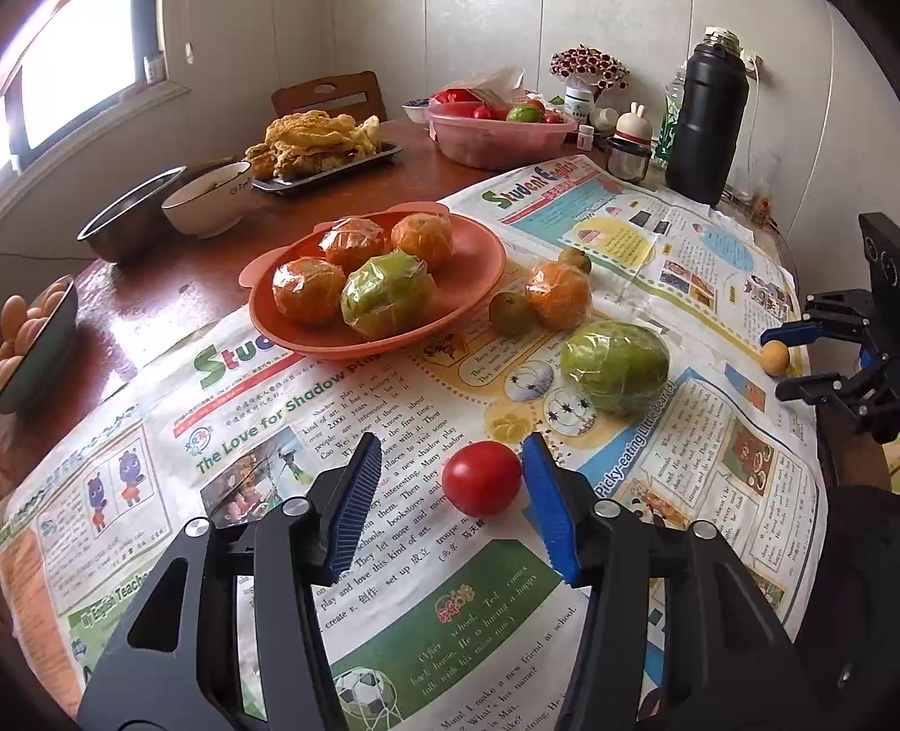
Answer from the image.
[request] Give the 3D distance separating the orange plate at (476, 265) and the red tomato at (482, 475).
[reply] About 14.2 centimeters
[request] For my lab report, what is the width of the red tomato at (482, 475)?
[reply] About 2.9 centimeters
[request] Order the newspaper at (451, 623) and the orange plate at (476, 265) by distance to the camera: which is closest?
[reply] The newspaper
